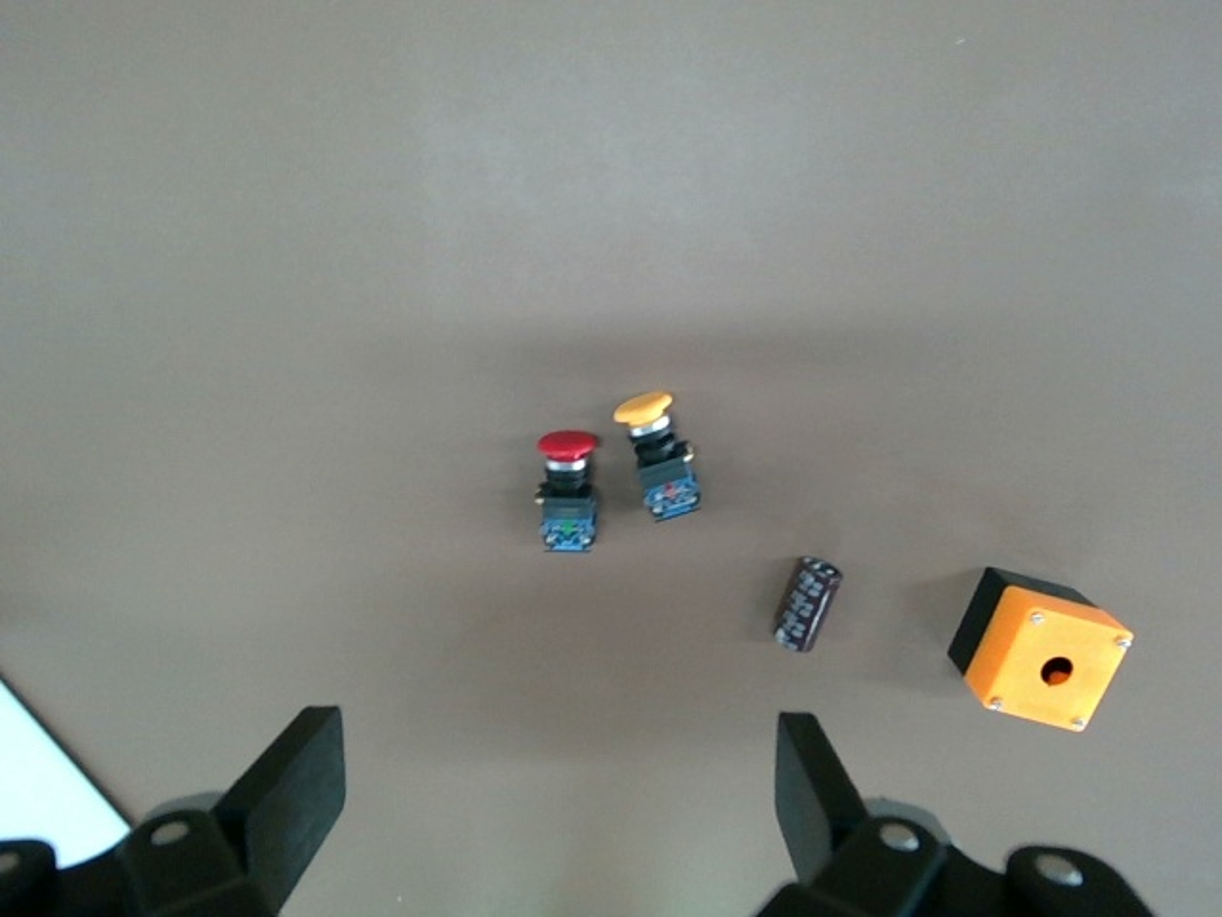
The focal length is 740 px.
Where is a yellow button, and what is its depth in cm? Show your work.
Position in the image: (638, 411)
Edges: (614, 420), (670, 401)
Size in pixels = √((670 - 614)² + (420 - 401)²) = 59 px
Actual size ≈ 3.8 cm
Depth = focal length · actual size / size in pixels = 740 · 3.8 / 59 = 47.7 cm
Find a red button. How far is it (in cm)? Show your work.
Position in the image: (566, 444)
Edges: (539, 446), (596, 446)
Size in pixels = 596 - 539 = 57 px
Actual size ≈ 3.8 cm
Depth = focal length · actual size / size in pixels = 740 · 3.8 / 57 = 49.3 cm
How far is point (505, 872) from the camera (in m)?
0.62
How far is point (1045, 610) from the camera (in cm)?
46.6
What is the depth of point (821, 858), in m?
0.12
